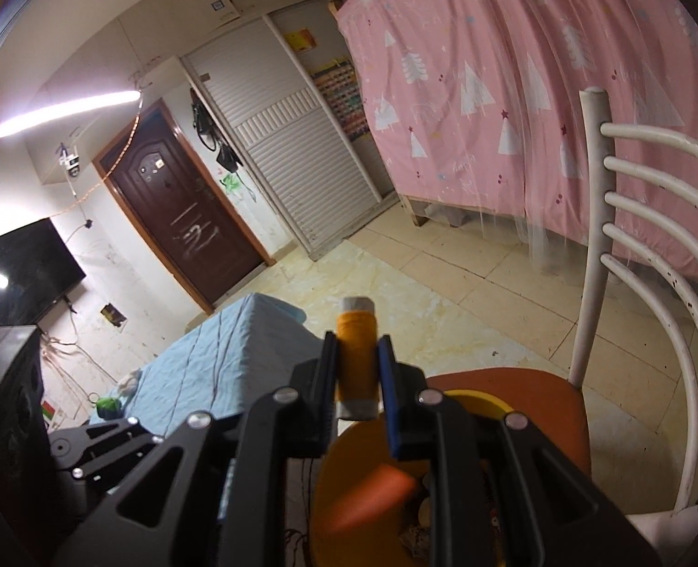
**Question:** closer one? point (455, 185) / point (471, 123)
**Answer:** Point (471, 123).

**Question:** Looking at this photo, what's the depth of point (233, 123)?
**Answer:** 166 centimetres.

**Question:** How much more depth does point (352, 229) have than point (487, 172)?
**Answer:** 127 centimetres.

**Question:** Distance between point (233, 123) and point (471, 123) please
**Answer:** 157 centimetres.

**Question:** So how far away from us is point (440, 383) in this picture?
**Answer:** 51 centimetres.

**Question:** Estimate the distance from the camera to point (429, 140).
**Answer:** 122 centimetres.

**Question:** How far apart, point to point, are point (429, 140) and point (352, 229)?
**Answer:** 116 centimetres.

**Question:** Measure point (440, 383) to point (455, 185), straight line.
**Answer:** 105 centimetres.

